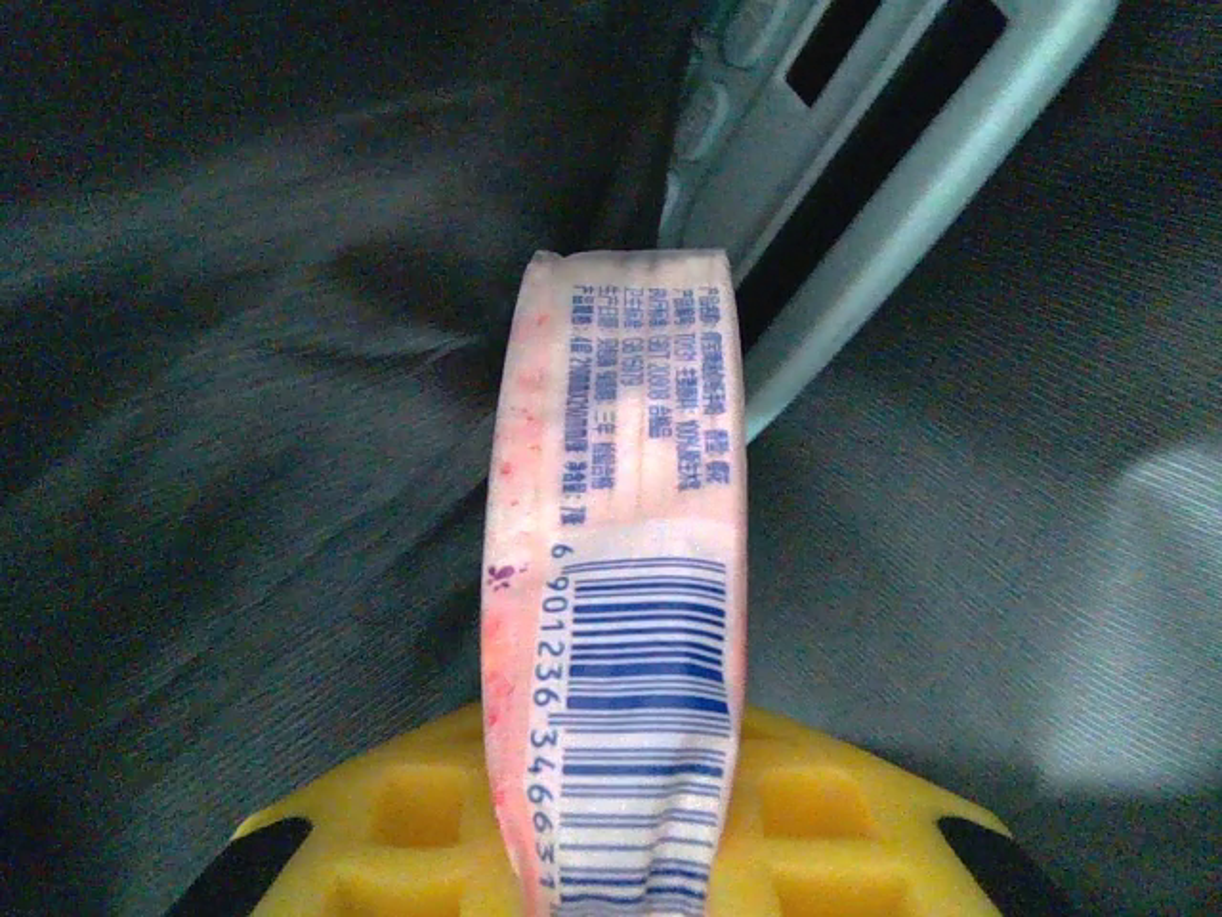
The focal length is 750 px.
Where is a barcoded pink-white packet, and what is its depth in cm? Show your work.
Pixel: (617, 482)
Endpoints: (484, 584), (745, 584)
Span in pixels = 745 - 484 = 261 px
Actual span ~ 2.3 cm
Depth = focal length * actual span / span in pixels = 750 * 2.3 / 261 = 6.6 cm
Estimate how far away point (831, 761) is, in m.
0.073
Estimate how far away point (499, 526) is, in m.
0.069
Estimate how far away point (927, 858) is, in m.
0.058
